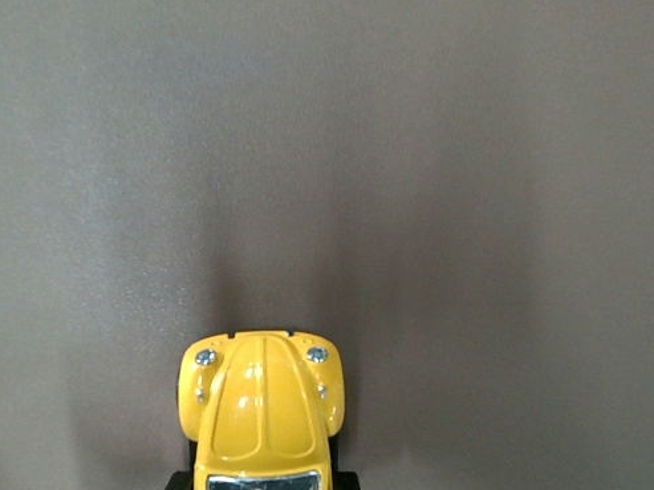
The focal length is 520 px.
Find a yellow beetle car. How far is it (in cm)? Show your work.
Position in the image: (260, 395)
Opposite edges: (194, 474), (330, 474)
Size in the image = 330 - 194 = 136 px
Real size ≈ 3.5 cm
Distance = focal length * real size / size in the image = 520 * 3.5 / 136 = 13.4 cm
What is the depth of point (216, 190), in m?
0.15
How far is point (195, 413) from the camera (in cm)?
13.9
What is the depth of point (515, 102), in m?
0.16
